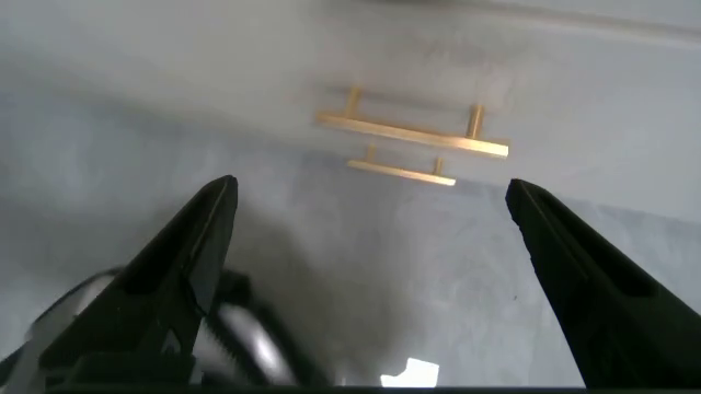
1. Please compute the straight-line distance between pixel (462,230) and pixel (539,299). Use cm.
16.9 cm
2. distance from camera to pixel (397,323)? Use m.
0.637 m
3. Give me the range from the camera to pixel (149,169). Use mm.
732 mm
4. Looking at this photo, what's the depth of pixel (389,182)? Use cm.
65.5 cm
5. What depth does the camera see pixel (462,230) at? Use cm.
62.6 cm
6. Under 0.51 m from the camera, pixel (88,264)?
No
